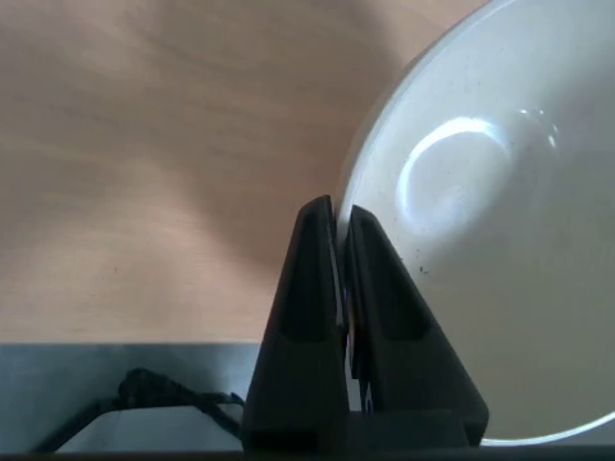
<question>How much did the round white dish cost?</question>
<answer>I can't tell the dish's price from the photo.</answer>
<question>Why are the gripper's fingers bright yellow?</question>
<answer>They're black, not yellow.</answer>
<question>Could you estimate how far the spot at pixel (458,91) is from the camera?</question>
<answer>148 mm</answer>
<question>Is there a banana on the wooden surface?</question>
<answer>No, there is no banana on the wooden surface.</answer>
